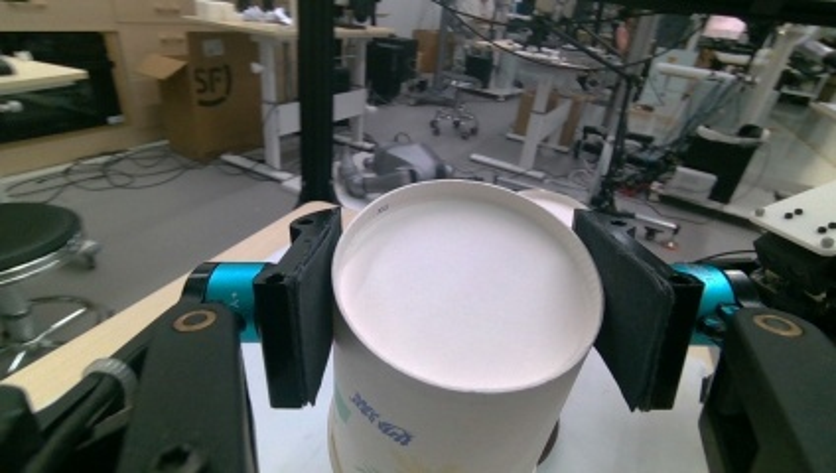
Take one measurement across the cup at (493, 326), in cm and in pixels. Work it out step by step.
True size: about 5.1 cm
Edges: (334, 326), (600, 326)
Size in pixels = 600 - 334 = 266 px
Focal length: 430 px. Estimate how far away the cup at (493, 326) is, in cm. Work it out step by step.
Distance from the camera = focal length * true size / size in pixels = 430 * 5.1 / 266 = 8.2 cm
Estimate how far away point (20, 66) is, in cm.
119.4
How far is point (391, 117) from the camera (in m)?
3.386
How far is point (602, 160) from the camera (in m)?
1.742
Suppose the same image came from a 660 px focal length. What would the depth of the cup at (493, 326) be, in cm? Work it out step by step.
Distance from the camera = focal length * true size / size in pixels = 660 * 5.1 / 266 = 12.7 cm
